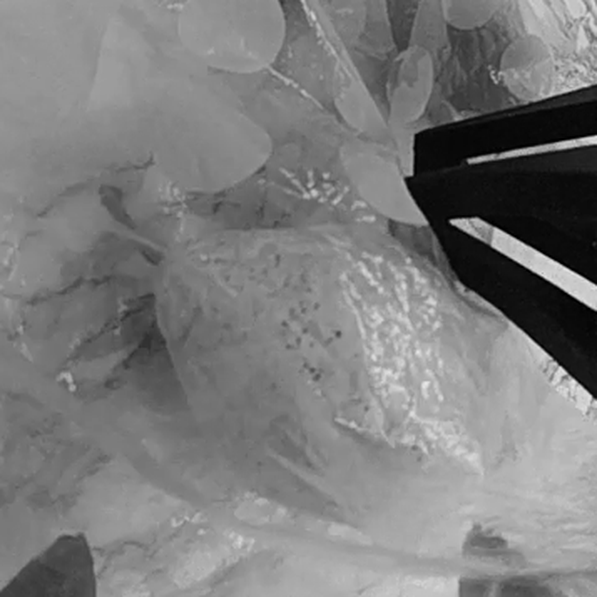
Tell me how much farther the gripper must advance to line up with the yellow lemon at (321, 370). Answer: 0.028m.
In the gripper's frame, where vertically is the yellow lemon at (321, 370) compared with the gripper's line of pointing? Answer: Up: 0.025m.
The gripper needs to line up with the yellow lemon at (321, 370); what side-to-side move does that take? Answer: Right: 0.009m.
